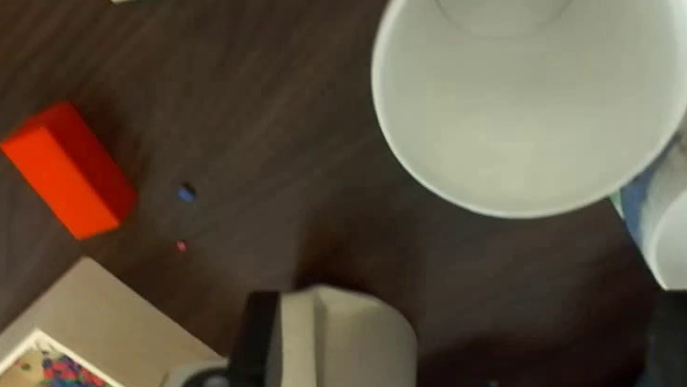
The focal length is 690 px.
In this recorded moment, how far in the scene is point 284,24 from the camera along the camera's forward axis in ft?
1.01

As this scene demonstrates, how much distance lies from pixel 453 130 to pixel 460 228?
0.14m

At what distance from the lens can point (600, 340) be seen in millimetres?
395

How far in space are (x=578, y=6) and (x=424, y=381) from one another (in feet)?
0.84

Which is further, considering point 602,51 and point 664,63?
point 602,51

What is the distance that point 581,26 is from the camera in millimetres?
266

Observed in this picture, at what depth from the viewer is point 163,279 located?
41.1cm

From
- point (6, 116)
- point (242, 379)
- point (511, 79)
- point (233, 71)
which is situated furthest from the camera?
point (6, 116)

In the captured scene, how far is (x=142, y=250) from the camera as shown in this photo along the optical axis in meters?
0.40

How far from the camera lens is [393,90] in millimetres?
204

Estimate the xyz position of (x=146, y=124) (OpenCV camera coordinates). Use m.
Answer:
(-0.099, -0.034, 0.348)

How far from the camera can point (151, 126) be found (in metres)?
0.35

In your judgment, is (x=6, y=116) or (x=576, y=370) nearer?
(x=6, y=116)

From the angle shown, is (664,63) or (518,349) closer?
(664,63)

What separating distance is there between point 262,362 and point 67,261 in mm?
321

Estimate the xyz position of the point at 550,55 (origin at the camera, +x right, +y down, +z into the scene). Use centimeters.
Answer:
(8.0, -5.3, 26.9)

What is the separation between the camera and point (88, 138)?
348mm

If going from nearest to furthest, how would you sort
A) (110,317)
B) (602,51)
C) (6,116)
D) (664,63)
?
(664,63)
(602,51)
(6,116)
(110,317)

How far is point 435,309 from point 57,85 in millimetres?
236

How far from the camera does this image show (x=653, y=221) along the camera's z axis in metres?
0.21

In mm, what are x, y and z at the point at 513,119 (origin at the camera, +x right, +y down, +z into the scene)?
(60, -26, 243)

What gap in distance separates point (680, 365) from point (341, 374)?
0.22 metres
